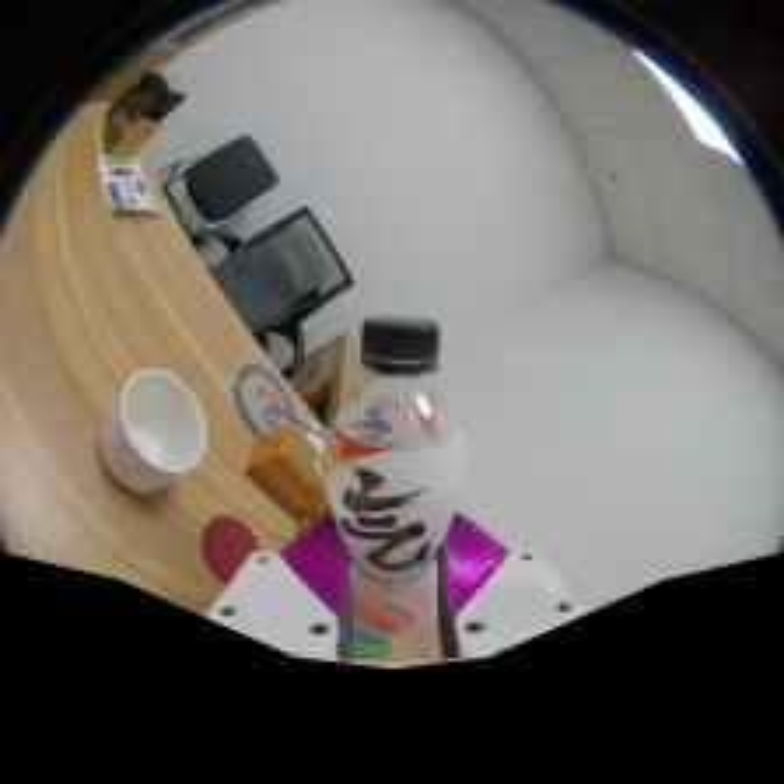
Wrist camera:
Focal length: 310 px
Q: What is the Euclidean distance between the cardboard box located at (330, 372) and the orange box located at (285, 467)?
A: In the real scene, the cardboard box located at (330, 372) and the orange box located at (285, 467) are separated by 72.8 cm, point to point.
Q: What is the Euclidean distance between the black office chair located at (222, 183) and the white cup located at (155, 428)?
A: The distance from the black office chair located at (222, 183) to the white cup located at (155, 428) is 131.8 cm.
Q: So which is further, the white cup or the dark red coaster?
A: Of the white cup and the dark red coaster, the more remote from the camera is the dark red coaster.
